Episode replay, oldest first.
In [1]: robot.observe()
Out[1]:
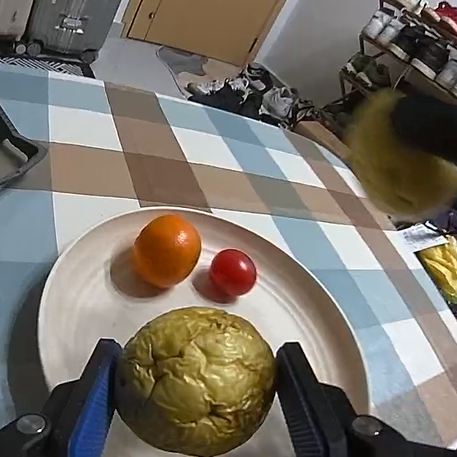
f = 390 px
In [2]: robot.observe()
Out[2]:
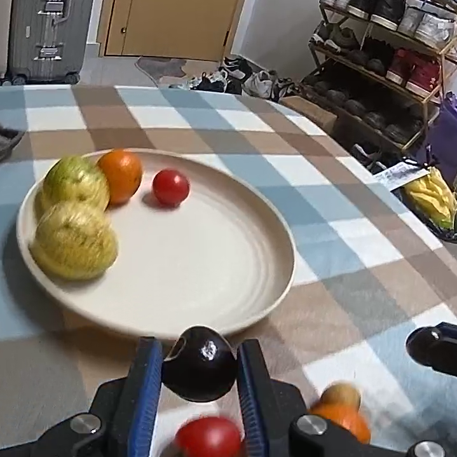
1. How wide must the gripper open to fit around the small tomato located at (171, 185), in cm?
3.2 centimeters
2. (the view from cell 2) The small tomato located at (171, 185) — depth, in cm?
31.3 centimeters
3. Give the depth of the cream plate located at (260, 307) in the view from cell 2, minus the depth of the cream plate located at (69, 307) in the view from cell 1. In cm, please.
5.9 centimeters
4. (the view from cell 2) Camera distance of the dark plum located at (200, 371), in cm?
12.2 centimeters
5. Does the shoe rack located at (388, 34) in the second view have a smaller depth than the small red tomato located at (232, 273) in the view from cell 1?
No
